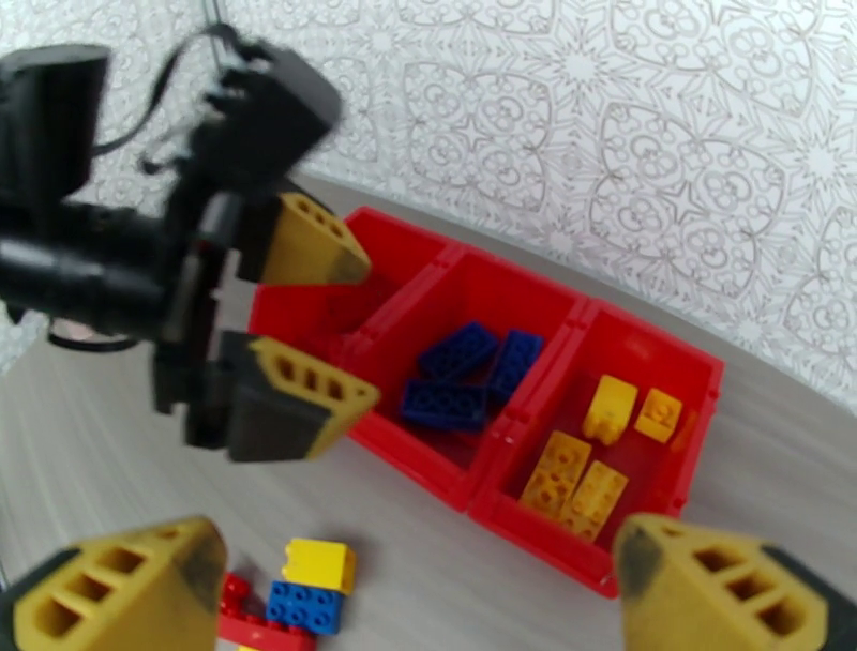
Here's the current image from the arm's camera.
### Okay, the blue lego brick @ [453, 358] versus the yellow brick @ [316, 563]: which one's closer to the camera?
the yellow brick

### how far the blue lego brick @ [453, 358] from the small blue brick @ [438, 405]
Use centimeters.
4.6 centimeters

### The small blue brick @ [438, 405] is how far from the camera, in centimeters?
34.3 centimeters

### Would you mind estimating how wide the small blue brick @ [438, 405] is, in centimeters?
3.6 centimeters

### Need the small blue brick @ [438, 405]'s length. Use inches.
2.6 inches

